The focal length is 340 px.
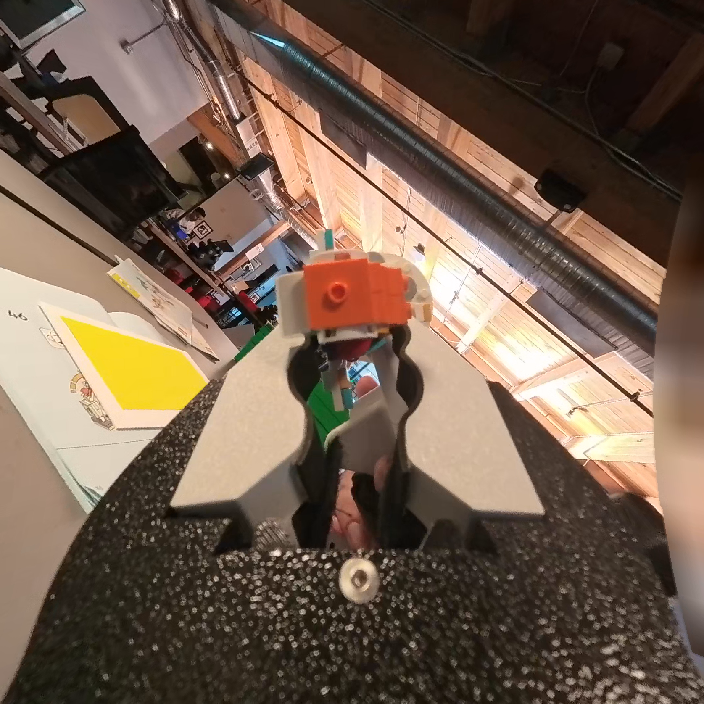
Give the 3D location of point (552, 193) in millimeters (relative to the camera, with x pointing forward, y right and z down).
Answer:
(2166, 1305, -1029)

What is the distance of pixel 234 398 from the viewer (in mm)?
88

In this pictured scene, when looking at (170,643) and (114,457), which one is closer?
(170,643)

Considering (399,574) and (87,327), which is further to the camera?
(87,327)

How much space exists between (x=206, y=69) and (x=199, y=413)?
6.701m

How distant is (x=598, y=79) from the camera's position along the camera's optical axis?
213.8 centimetres

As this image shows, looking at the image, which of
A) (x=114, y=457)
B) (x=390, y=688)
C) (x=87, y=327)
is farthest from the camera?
(x=87, y=327)

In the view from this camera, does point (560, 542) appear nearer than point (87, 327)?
Yes

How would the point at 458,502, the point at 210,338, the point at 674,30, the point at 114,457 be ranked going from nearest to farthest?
the point at 458,502 → the point at 114,457 → the point at 210,338 → the point at 674,30

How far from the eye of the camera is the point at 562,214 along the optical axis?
2618 mm

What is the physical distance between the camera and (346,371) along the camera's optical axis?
0.132 meters

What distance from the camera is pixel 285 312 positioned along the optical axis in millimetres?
97

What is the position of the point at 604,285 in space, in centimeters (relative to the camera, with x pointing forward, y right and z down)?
(232.1, 175.1, -46.0)

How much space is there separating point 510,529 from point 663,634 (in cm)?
2.2

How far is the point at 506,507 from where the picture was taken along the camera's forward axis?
0.208 feet

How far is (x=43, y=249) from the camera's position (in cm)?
29.7

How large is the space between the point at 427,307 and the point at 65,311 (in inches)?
9.46

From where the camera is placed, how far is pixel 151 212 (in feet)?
6.519

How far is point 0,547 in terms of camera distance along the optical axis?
0.104 meters

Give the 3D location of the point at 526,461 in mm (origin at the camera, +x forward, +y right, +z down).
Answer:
(72, 37, 23)

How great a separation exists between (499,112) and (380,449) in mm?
2859

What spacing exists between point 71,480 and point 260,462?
12.2 cm

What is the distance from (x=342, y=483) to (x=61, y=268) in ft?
1.004
